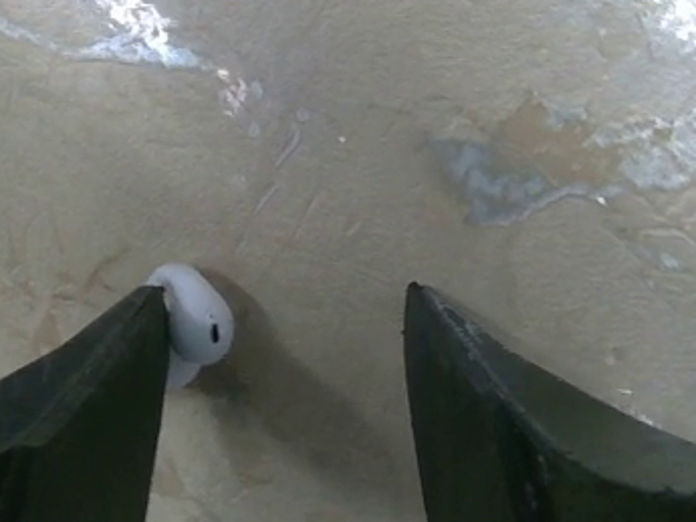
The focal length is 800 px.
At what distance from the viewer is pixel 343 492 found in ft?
0.552

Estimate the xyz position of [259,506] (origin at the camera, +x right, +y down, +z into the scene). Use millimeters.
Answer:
(-19, 53, 173)

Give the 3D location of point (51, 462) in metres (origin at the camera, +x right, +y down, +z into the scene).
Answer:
(-0.029, 0.019, 0.076)

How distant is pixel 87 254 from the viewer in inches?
6.46

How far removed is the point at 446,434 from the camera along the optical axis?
0.107 metres

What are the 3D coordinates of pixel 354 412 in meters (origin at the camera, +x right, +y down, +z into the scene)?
(0.001, 0.030, 0.163)

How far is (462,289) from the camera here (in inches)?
5.97

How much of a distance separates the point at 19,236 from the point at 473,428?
0.115m

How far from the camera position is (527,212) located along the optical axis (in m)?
0.146

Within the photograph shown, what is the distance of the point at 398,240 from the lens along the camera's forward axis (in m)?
0.151

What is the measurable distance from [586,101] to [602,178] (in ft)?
0.045

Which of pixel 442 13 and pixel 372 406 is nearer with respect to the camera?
pixel 442 13

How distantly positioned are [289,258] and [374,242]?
0.017 meters

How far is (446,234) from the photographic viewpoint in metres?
0.149

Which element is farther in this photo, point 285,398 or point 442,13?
point 285,398

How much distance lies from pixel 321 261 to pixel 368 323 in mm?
15

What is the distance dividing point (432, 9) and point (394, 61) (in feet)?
0.037

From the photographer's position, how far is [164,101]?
0.499ft

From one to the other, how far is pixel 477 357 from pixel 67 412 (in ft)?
0.169

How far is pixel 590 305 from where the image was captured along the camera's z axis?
5.84 inches

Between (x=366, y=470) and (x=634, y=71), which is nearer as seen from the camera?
(x=634, y=71)
